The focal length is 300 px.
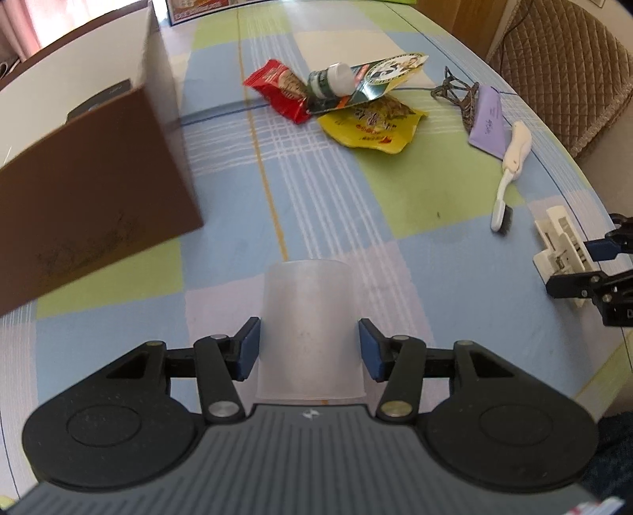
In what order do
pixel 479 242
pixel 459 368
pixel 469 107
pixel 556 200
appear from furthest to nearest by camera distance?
1. pixel 469 107
2. pixel 556 200
3. pixel 479 242
4. pixel 459 368

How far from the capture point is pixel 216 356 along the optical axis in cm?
8.4

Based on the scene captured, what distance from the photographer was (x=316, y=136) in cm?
23.9

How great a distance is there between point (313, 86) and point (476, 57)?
33.8 centimetres

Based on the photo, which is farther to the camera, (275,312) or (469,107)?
(469,107)

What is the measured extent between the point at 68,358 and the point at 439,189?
0.312 m

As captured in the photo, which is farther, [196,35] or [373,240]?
[196,35]

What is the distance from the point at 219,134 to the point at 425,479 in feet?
0.879

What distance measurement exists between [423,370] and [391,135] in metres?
0.203

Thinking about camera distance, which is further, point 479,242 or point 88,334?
point 479,242

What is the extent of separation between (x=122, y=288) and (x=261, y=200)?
11.9 centimetres

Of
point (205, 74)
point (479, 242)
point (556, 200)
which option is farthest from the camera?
point (205, 74)

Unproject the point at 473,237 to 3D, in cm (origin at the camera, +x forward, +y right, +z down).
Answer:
(19.9, 12.3, -1.0)

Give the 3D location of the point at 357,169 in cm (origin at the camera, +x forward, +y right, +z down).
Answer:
(22.3, 3.6, -6.4)

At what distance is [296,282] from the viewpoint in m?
0.135

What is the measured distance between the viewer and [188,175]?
182 millimetres

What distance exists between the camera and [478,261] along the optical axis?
0.623ft

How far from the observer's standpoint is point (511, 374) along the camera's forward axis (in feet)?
0.213

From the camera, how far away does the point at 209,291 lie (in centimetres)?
17.6

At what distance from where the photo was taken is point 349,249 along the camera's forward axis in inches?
7.54

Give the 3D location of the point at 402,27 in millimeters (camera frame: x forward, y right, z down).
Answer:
(372, 154, -376)

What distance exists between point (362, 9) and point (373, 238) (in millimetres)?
486

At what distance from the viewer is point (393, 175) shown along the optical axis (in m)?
0.222
